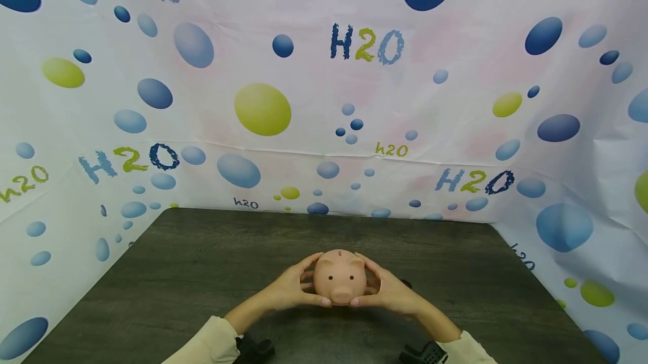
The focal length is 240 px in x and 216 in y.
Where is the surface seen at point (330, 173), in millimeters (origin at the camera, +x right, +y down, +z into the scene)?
(15, -24, 627)

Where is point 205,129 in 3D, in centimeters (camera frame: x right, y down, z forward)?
(-28.5, -13.7, 56.7)

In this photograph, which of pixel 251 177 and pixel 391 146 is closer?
pixel 391 146

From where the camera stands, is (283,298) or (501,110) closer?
(283,298)

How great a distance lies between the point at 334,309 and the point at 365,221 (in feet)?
0.990

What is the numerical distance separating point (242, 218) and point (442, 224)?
0.608 m

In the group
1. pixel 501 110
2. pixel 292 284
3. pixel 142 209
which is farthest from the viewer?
pixel 142 209

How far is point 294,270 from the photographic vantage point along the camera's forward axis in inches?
17.37

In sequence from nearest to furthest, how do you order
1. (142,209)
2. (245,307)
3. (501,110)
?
(245,307), (501,110), (142,209)

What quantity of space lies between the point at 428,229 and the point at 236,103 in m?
0.639

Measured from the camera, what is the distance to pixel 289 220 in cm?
70.7

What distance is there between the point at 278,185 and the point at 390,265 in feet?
1.222

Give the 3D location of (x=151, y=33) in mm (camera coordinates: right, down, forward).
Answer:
(-323, -305, 441)

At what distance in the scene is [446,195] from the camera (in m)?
0.663

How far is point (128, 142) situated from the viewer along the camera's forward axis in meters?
0.583

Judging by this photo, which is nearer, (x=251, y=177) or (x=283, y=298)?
(x=283, y=298)

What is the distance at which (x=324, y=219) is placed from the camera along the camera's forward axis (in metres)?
0.719

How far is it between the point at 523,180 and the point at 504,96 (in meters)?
0.274

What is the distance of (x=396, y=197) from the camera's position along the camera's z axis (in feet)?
2.241

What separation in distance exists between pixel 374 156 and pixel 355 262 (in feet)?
0.967

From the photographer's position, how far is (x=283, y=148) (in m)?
0.583

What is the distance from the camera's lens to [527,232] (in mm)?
639

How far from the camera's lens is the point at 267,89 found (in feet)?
1.575
